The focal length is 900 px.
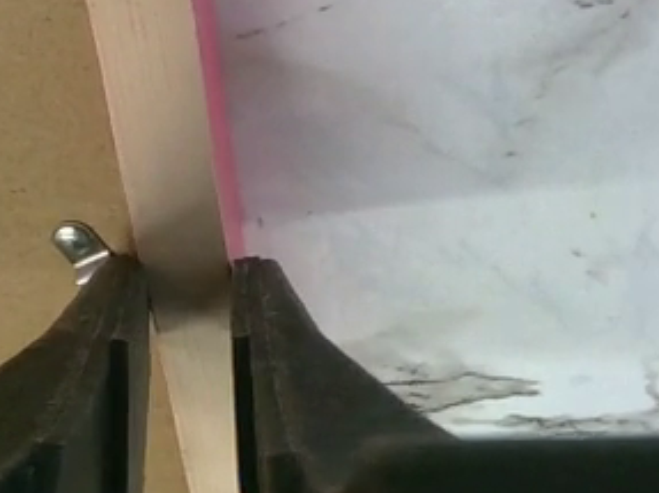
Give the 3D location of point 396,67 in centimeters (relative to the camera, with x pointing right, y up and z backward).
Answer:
(1.0, 2.8, -14.3)

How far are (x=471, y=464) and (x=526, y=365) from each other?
0.512ft

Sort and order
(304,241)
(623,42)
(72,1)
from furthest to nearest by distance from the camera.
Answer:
(304,241) > (623,42) > (72,1)

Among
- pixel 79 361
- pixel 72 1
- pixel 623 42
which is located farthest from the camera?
pixel 623 42

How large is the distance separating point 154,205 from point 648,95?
80 millimetres

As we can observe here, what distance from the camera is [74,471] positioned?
0.090 m

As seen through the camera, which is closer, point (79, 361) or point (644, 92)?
point (79, 361)

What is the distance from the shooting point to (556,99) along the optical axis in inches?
5.82

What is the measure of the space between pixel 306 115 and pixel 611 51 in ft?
0.159

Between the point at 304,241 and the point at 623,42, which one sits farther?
the point at 304,241

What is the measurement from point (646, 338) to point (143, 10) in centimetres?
12.1

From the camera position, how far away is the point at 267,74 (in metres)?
0.143

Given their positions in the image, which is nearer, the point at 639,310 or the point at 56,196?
the point at 56,196

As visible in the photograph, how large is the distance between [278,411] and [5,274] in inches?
3.34

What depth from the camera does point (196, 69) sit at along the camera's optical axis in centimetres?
11.8

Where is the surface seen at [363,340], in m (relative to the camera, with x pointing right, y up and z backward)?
(0.006, -0.018, -0.183)

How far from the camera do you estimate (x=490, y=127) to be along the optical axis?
15.1cm

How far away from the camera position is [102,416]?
0.349 feet

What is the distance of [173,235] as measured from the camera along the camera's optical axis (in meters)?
0.136

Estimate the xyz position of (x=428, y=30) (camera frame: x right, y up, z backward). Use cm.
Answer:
(1.5, 3.3, -13.9)

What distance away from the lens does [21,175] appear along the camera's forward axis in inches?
5.49

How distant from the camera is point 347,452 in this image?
7.4 centimetres
